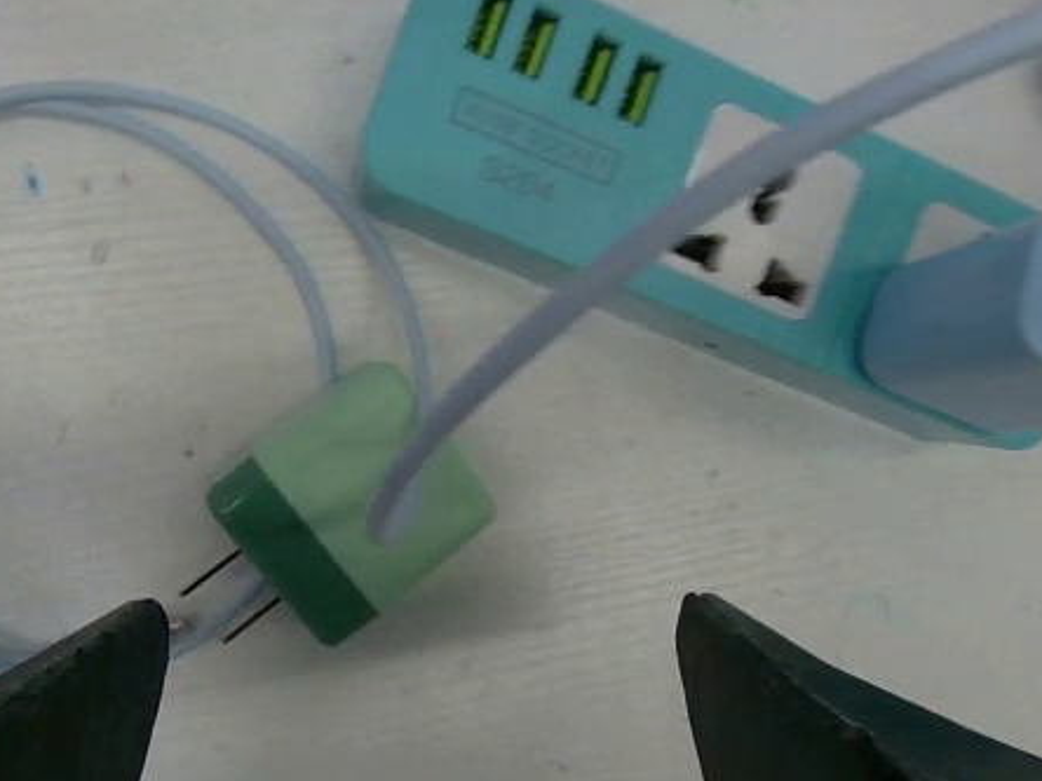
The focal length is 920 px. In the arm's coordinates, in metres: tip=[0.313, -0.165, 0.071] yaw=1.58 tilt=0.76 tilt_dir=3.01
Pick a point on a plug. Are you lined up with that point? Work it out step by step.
Plug: pixel (289, 503)
Spot straight below the gripper: (409, 567)
Gap right in the image ≈ -0.023 m
Gap up in the image ≈ 0.014 m
Image right, in the arm's axes = (cos(yaw), sin(yaw)) = (cos(1.58), sin(1.58)) = (-0.009, 1.000)
Image up, in the arm's axes = (-sin(yaw), cos(yaw)) = (-1.000, -0.009)
Move = gap right × image right + gap up × image up = -0.023 × (-0.009, 1.000) + 0.014 × (-1.000, -0.009) = (-0.014, -0.023) m
Target = tip + move = (0.313, -0.165) + (-0.014, -0.023) = (0.299, -0.188) m
Distance to move = √((-0.014)² + (-0.023)²) = 0.027 m
Lined up (within 0.02 m)? 0.027 ≥ 0.02, so no
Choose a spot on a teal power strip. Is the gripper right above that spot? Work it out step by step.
Teal power strip: pixel (540, 116)
Spot straight below the gripper: (409, 567)
Gap right in the image ≈ 0.024 m
Gap up in the image ≈ 0.086 m
Image right, in the arm's axes = (cos(yaw), sin(yaw)) = (cos(1.58), sin(1.58)) = (-0.009, 1.000)
Image up, in the arm's axes = (-sin(yaw), cos(yaw)) = (-1.000, -0.009)
Move = gap right × image right + gap up × image up = 0.024 × (-0.009, 1.000) + 0.086 × (-1.000, -0.009) = (-0.086, 0.023) m
Target = tip + move = (0.313, -0.165) + (-0.086, 0.023) = (0.227, -0.142) m
Distance to move = √((-0.086)² + 0.023²) = 0.089 m
Lined up (within 0.02 m)? 0.089 ≥ 0.02, so no
